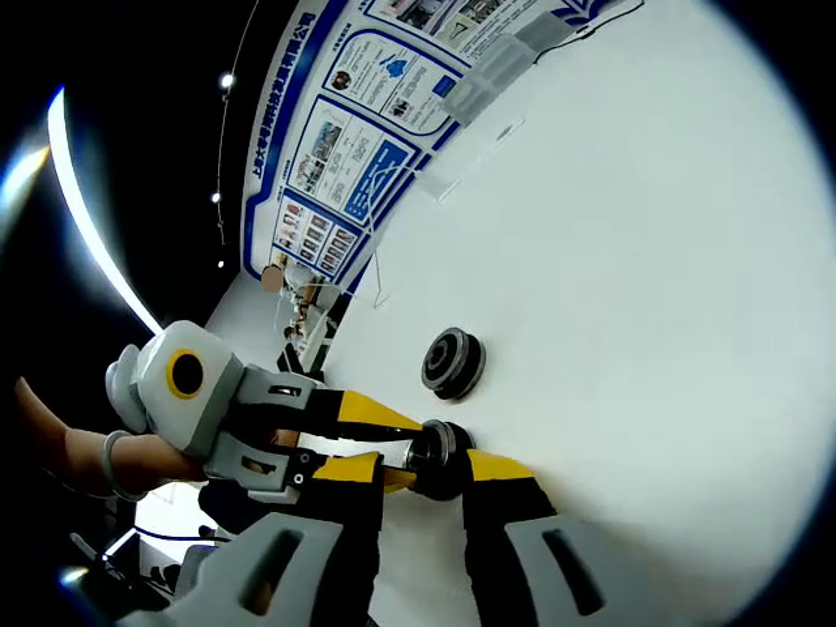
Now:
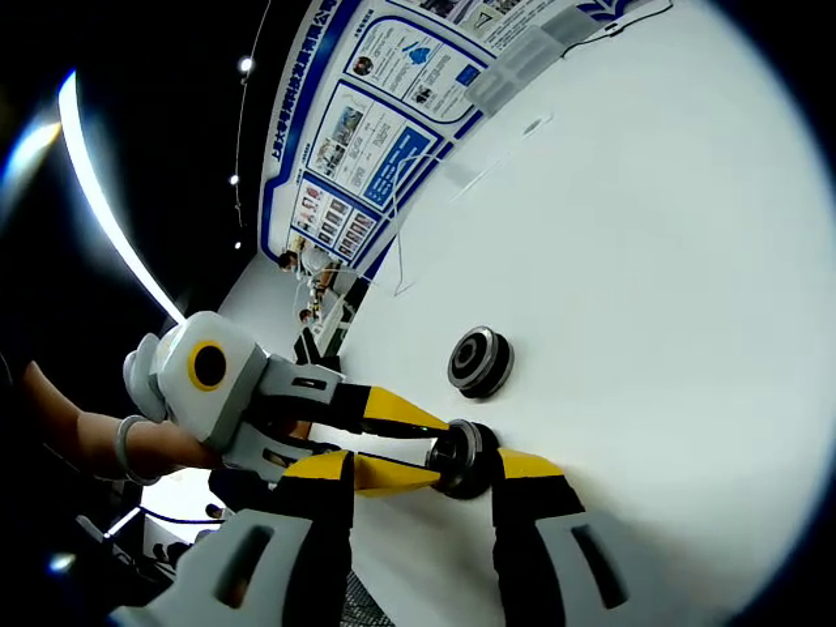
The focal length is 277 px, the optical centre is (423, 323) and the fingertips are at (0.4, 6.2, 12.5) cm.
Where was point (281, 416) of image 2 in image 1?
[258, 424]
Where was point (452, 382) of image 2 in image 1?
[425, 383]
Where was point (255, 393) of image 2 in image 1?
[233, 402]
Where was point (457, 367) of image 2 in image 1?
[430, 369]
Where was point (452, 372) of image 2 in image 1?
[425, 374]
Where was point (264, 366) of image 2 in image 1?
[241, 375]
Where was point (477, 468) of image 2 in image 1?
[450, 469]
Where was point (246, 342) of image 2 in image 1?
[222, 351]
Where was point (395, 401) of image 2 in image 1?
[368, 404]
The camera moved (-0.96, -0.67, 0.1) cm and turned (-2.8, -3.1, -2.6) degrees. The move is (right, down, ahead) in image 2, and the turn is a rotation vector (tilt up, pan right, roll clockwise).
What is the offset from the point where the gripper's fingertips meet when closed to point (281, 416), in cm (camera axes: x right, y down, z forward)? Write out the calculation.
Same point in image 1: (258, 424)
Lens distortion: too large to triangulate
Depth ≈ 16.2 cm
Right of the camera ≈ -9.6 cm
Down from the camera ≈ 6.3 cm
From the fingertips = (right, down, depth) − fingertips = (-9.6, 6.3, 16.2) − (0.4, 6.2, 12.5) = (-10.0, 0.1, 3.7) cm
Between the fingers? no
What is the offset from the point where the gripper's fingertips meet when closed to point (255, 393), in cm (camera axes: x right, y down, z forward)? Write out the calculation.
Same point in image 1: (233, 402)
Lens distortion: too large to triangulate
Depth ≈ 15.1 cm
Right of the camera ≈ -10.8 cm
Down from the camera ≈ 4.6 cm
From the fingertips = (right, down, depth) − fingertips = (-10.8, 4.6, 15.1) − (0.4, 6.2, 12.5) = (-11.2, -1.6, 2.6) cm
Between the fingers? no
